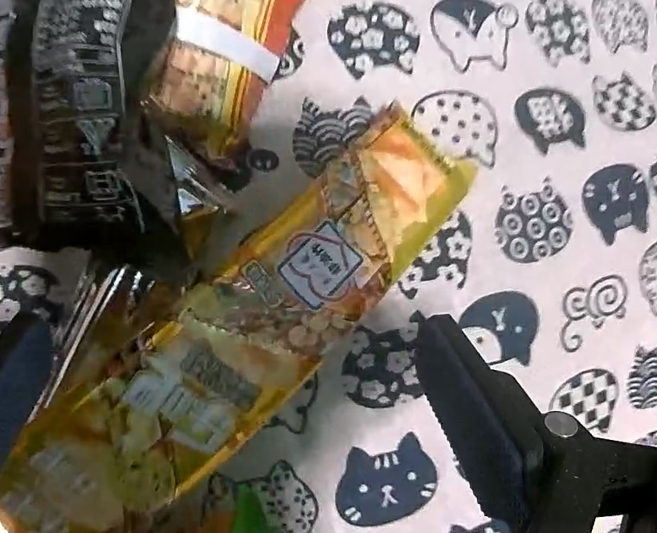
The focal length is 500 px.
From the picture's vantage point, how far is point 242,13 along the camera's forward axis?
0.142m

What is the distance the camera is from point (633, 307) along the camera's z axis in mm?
208

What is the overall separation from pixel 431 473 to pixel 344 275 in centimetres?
9.7

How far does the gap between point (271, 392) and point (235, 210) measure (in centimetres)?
7.2

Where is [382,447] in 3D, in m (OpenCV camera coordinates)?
(0.023, 0.069, 0.181)

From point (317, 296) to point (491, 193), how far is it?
103 mm

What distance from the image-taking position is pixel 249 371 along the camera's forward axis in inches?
5.01

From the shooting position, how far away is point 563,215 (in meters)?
0.208

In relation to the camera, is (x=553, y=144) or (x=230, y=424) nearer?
(x=230, y=424)

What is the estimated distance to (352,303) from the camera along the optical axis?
0.142 m

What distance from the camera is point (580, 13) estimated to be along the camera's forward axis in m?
0.213

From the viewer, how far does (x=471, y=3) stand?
0.200m

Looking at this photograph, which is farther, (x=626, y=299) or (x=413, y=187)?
(x=626, y=299)

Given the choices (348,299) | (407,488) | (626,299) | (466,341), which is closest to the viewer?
(466,341)

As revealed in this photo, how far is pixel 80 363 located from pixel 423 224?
11.2 cm

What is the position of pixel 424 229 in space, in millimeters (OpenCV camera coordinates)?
(32, -11, 160)

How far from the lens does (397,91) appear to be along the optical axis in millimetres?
197

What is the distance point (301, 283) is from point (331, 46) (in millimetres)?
107

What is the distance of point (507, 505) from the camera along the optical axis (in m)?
0.076

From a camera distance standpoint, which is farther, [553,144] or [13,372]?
[553,144]

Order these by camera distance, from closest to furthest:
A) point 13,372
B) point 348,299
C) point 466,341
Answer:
point 13,372 < point 466,341 < point 348,299

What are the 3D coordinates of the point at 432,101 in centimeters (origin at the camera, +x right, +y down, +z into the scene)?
(4.6, -6.8, 20.0)

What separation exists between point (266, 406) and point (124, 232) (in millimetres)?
58
